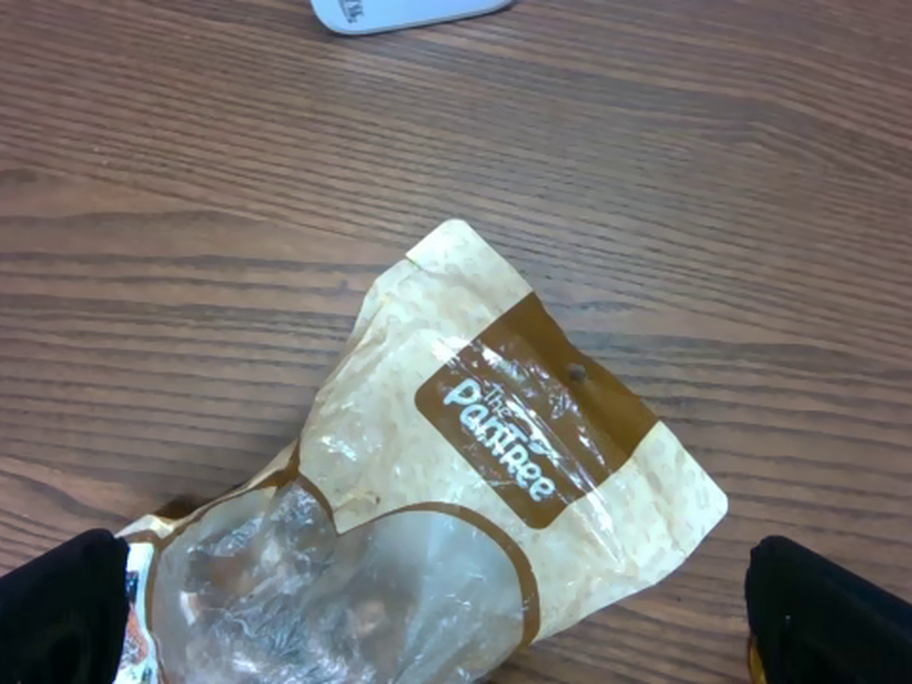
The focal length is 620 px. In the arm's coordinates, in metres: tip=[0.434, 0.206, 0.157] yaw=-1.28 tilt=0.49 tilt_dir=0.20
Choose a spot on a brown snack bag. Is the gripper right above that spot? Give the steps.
Brown snack bag: at (485, 494)
Where the gripper would land: (436, 455)
Gap right in the picture ≈ 0.018 m
Gap up in the picture ≈ -0.015 m
Picture right, in the arm's axes = (cos(yaw), sin(yaw)) = (cos(-1.28), sin(-1.28)) = (0.287, -0.958)
Picture up, in the arm's axes = (-sin(yaw), cos(yaw)) = (0.958, 0.287)
Move = gap right × picture right + gap up × picture up = 0.018 × (0.287, -0.958) + (-0.015) × (0.958, 0.287) = (-0.009, -0.022) m
Goal = tip + move = (0.434, 0.206) + (-0.009, -0.022) = (0.425, 0.184) m
Distance to move = √((-0.009)² + (-0.022)²) = 0.024 m
Lined up (within 0.02 m)? 0.024 ≥ 0.02, so no
